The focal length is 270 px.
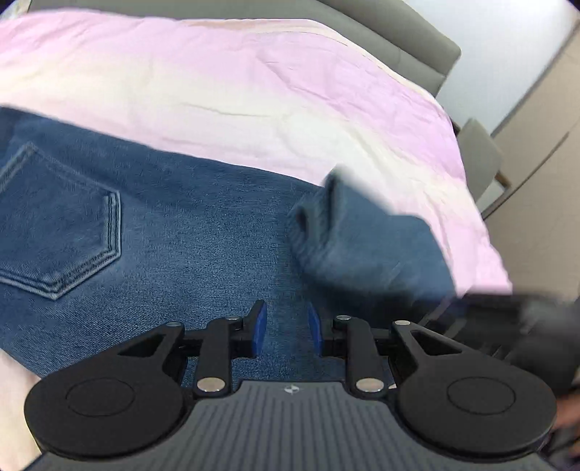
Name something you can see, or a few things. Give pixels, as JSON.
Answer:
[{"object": "jeans", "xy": [203, 249]}]

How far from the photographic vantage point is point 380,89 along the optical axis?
1.944ft

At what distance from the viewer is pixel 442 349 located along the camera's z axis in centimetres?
7.6

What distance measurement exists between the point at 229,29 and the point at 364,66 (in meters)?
0.37

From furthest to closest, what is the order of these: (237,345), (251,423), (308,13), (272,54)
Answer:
(308,13)
(272,54)
(237,345)
(251,423)

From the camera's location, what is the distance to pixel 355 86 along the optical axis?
54.6cm

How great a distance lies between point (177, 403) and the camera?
0.164 ft

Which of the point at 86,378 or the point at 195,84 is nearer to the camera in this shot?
the point at 86,378

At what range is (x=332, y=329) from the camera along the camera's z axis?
0.10 metres

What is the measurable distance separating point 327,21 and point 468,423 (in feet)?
3.50

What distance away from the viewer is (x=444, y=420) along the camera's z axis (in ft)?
0.14

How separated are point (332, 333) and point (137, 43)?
1.561 feet

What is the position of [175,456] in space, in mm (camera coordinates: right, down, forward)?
(-22, 42, 36)

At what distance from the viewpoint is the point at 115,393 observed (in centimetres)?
4.8

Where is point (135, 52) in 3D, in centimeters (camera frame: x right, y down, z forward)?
(-22.9, -27.8, 27.0)

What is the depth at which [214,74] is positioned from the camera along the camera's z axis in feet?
1.07

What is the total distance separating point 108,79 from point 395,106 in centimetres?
63.4

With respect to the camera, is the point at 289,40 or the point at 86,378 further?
the point at 289,40
